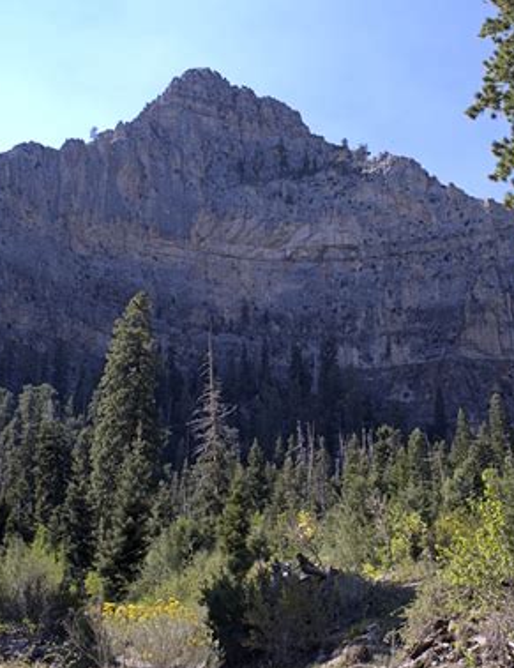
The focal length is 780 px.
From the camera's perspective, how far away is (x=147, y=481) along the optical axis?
95.3 ft

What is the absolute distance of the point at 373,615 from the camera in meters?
14.3

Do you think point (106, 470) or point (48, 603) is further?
point (106, 470)

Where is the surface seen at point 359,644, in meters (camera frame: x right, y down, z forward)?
(1.66, 5.01, 12.73)

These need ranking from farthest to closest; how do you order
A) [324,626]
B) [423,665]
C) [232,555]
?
[232,555] > [324,626] > [423,665]

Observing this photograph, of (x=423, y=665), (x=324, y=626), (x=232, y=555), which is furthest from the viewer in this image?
(x=232, y=555)

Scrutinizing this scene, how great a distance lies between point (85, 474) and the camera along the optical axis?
4064 cm

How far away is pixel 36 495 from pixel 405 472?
19216 mm

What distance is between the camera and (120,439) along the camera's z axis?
34.0m

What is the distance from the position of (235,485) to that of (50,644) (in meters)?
10.2

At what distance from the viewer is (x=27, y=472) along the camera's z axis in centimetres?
5093

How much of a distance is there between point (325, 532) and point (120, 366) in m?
13.9

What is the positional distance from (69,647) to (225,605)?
4290mm

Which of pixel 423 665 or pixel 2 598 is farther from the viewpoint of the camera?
pixel 2 598

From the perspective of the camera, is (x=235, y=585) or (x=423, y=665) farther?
(x=235, y=585)

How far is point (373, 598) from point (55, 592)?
6483mm

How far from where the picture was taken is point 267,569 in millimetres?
17138

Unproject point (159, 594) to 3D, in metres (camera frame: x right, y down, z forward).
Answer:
(-2.48, 6.65, 20.01)

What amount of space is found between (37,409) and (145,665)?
227 feet

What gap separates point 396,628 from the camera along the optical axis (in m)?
12.7

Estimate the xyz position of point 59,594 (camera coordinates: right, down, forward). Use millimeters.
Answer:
(-4108, 5403, 16240)

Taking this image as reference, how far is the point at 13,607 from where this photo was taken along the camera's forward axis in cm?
1557

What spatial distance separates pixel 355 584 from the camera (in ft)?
51.8
